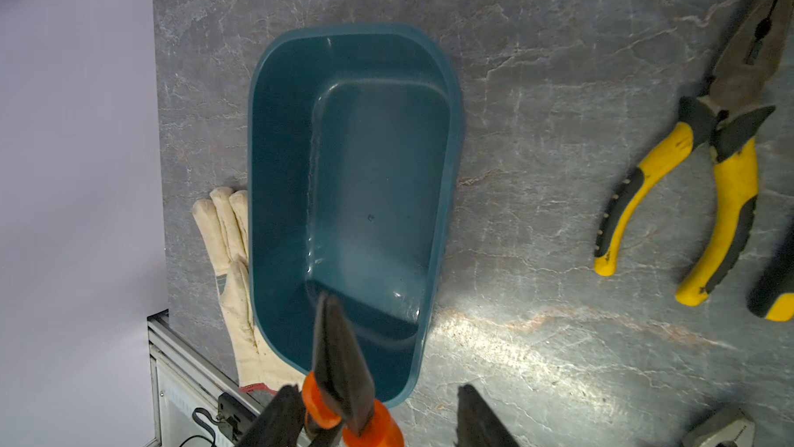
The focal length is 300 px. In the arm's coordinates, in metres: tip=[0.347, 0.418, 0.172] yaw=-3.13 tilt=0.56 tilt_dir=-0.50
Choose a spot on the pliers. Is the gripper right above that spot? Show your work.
Pliers: pixel (722, 117)
Where the gripper would land: (473, 268)
Error right in the image ≈ 0.116 m
Error up in the image ≈ 0.095 m
Image right, in the arm's axes = (cos(yaw), sin(yaw)) = (cos(-3.13), sin(-3.13)) = (-1.000, -0.012)
Image up, in the arm's axes = (-sin(yaw), cos(yaw)) = (0.012, -1.000)
Move = error right * image right + error up * image up = 0.116 * (-1.000, -0.012) + 0.095 * (0.012, -1.000) = (-0.115, -0.096) m
New position = tip + move = (0.347, 0.418) + (-0.115, -0.096) = (0.232, 0.322) m
Length of the move = sqrt((-0.115)^2 + (-0.096)^2) = 0.150 m
Lined up (within 0.02 m)? 0.150 >= 0.02, so no
